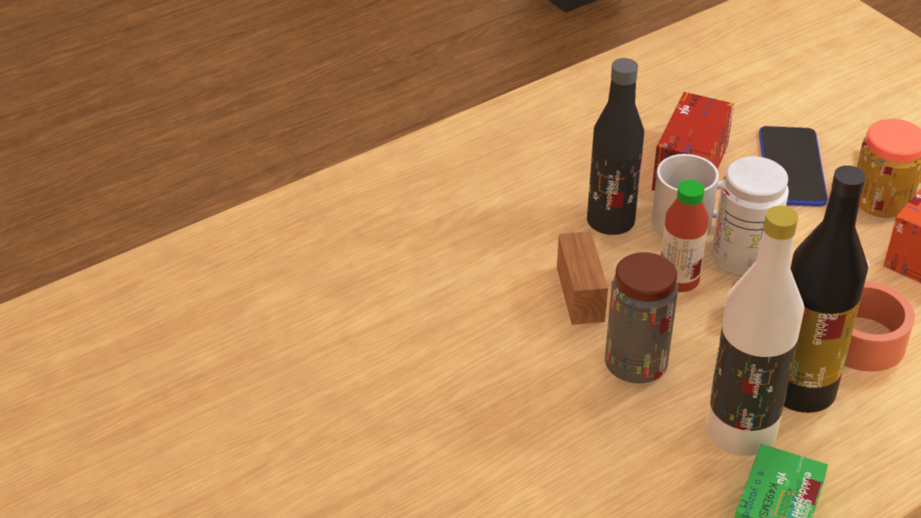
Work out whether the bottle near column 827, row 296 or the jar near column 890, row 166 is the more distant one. The jar.
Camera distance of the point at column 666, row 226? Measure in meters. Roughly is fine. 1.7 m.
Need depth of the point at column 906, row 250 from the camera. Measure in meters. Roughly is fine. 1.8 m.
